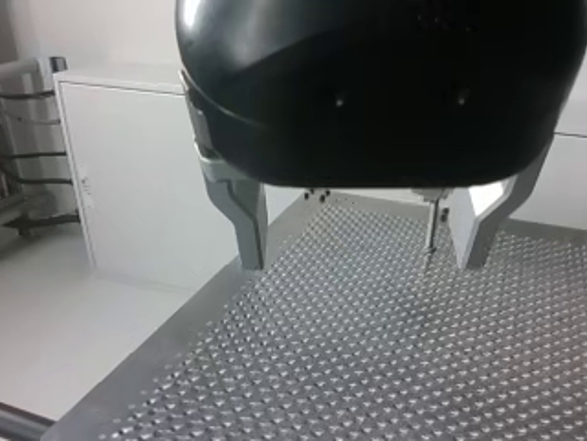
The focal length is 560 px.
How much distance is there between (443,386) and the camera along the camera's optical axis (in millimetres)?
545

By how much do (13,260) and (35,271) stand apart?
0.160 metres

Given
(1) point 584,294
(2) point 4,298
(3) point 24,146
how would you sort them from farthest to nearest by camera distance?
(3) point 24,146 > (2) point 4,298 > (1) point 584,294

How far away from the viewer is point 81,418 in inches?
20.11

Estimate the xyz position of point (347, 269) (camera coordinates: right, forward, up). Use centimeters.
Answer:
(7.4, 75.4, -6.6)

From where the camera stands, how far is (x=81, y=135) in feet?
6.066

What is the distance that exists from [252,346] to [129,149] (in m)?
1.326

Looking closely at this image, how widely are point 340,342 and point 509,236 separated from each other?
38.3 cm

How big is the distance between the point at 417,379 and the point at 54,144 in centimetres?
217.3

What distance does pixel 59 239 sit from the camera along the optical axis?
2494 millimetres

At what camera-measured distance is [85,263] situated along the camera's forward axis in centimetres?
229.6

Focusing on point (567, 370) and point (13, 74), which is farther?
point (13, 74)

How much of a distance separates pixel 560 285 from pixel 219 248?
4.052ft

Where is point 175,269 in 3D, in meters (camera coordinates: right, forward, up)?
(-0.406, 1.930, -0.167)

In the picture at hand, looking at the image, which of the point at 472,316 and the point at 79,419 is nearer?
the point at 79,419

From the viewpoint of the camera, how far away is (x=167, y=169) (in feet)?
5.766

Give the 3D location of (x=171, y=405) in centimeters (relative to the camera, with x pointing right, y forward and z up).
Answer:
(-11.4, 52.6, -17.3)

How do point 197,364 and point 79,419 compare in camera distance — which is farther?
point 197,364

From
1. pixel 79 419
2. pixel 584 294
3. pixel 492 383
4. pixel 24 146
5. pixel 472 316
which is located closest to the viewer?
pixel 79 419

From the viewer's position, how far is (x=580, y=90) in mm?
1457

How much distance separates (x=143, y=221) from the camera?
6.245 ft

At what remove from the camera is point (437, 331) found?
627 millimetres

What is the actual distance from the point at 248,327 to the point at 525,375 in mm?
301
